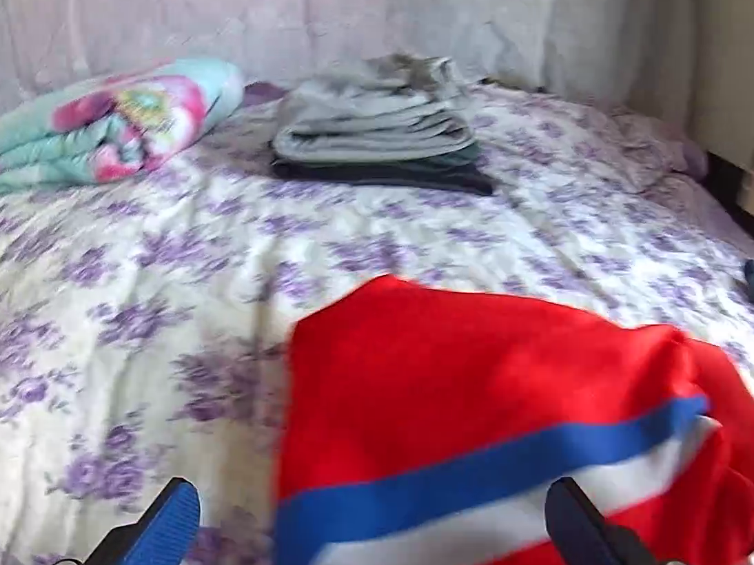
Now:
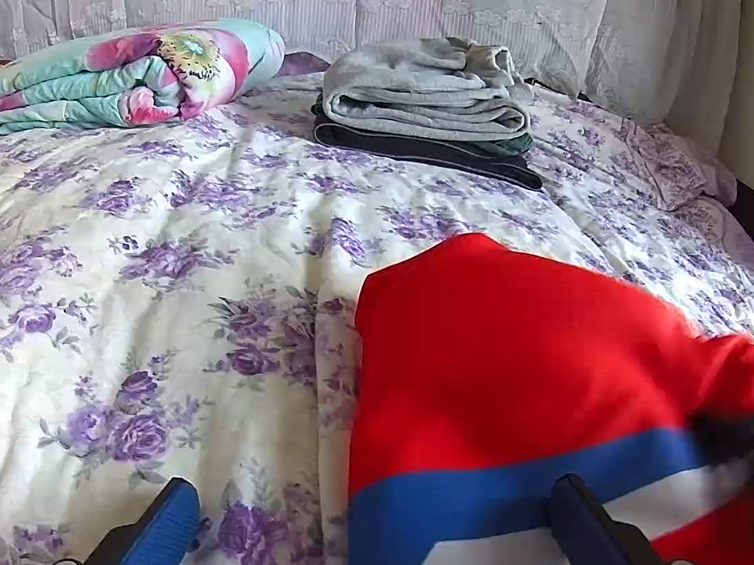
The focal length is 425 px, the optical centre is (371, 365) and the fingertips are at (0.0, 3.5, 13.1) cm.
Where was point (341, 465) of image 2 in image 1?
[273, 488]
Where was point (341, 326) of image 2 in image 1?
[280, 369]
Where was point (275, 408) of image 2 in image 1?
[224, 446]
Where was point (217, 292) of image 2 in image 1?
[177, 349]
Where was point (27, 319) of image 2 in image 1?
[25, 391]
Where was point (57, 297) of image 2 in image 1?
[47, 369]
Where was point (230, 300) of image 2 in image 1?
[188, 355]
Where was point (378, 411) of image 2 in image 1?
[296, 440]
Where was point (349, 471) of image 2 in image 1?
[278, 493]
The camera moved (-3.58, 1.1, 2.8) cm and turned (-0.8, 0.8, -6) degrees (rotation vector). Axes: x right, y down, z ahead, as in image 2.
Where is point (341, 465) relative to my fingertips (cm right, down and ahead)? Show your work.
Same point in image 1: (273, 488)
Lens distortion: too large to triangulate
Depth by eye ≈ 12.3 cm
Right of the camera = (x − centre x) × depth / focal length = (341 − 371) × 12.3 / 425 = -0.9 cm
Down from the camera = (y − centre y) × depth / focal length = (465 − 365) × 12.3 / 425 = 2.9 cm
Offset = (right, down, depth) − fingertips = (-0.9, 2.9, 12.3) − (0.0, 3.5, 13.1) = (-0.9, -0.6, -0.8) cm
Between the fingers? yes
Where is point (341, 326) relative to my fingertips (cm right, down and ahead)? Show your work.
Same point in image 1: (280, 369)
Lens distortion: small
Corrected for the turn = (280, 369) rotated by (0.8, -0.8, 6) degrees = (274, 353)
Shift in x = 274 − 341 = -67 px
Pixels from centre = 274 − 371 = -97 px
Depth = (focal length × move right − pixels from centre × move ahead) / shift = (425 × (-3.58) − (-97) × 2.8) / (-67) = (-1521.5 − (-271.6)) / (-67) = -1249.9 / (-67) = 18.7 cm
Right of the camera = (x − centre x) × depth / focal length = (341 − 371) × 18.7 / 425 = -1.3 cm
Down from the camera = (y − centre y) × depth / focal length = (326 − 365) × 18.7 / 425 = -1.7 cm
Offset = (right, down, depth) − fingertips = (-1.3, -1.7, 18.7) − (0.0, 3.5, 13.1) = (-1.3, -5.2, 5.6) cm
Between the fingers? no
